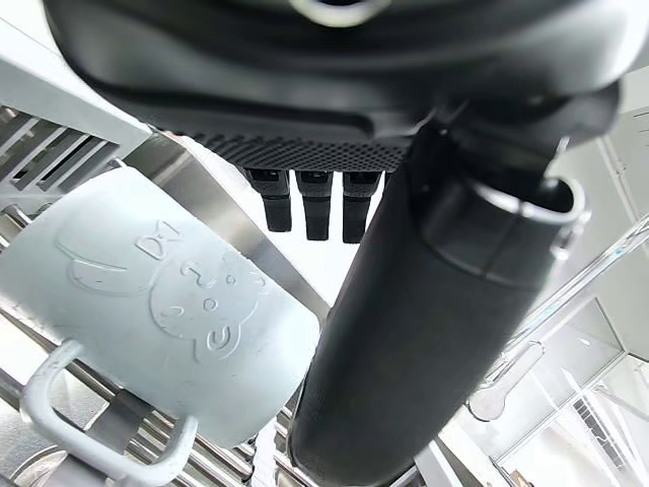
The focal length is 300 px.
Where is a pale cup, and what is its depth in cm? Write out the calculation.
Location: (153, 294)
Opposite edges: (16, 238), (252, 435)
Size in pixels = sqrt((252 - 16)^2 + (435 - 238)^2) = 307 px
Actual size: about 11.1 cm
Depth = focal length * actual size / size in pixels = 300 * 11.1 / 307 = 10.8 cm
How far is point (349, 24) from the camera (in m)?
0.04
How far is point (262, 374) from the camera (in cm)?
12.4
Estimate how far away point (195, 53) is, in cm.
4.2
